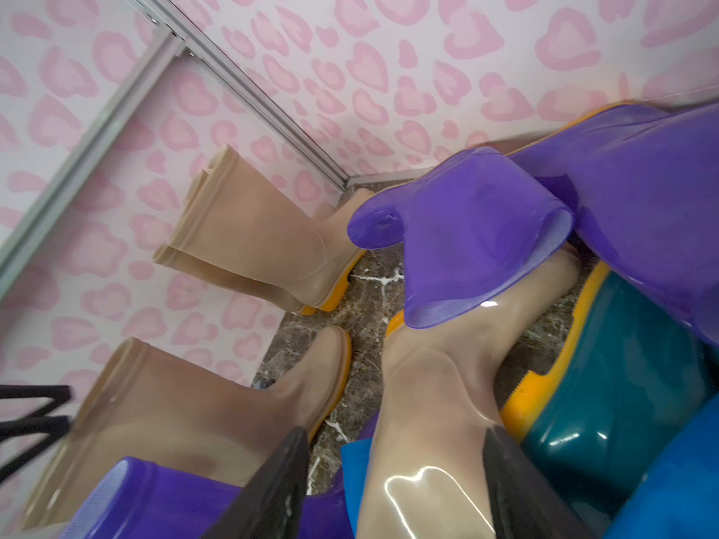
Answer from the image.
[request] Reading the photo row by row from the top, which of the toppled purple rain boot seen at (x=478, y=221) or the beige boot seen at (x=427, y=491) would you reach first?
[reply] the toppled purple rain boot
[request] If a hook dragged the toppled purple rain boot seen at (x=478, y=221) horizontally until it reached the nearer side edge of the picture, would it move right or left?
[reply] right
